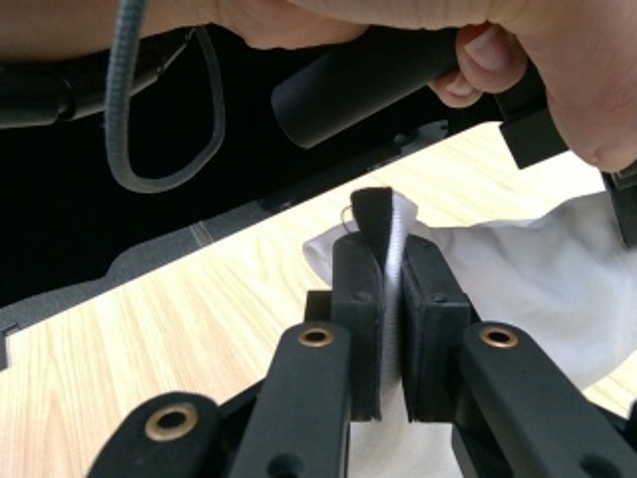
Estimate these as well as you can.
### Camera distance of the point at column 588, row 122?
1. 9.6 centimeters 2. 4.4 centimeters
1.

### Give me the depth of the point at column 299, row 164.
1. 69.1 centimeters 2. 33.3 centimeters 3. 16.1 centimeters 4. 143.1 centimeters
4.

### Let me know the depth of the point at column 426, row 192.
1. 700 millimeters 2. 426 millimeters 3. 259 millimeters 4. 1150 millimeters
2.

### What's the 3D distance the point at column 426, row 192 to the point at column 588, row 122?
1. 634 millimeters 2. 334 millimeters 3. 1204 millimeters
2.

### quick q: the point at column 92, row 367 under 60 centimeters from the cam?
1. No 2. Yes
2.

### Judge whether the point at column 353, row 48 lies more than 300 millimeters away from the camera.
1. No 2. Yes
1.

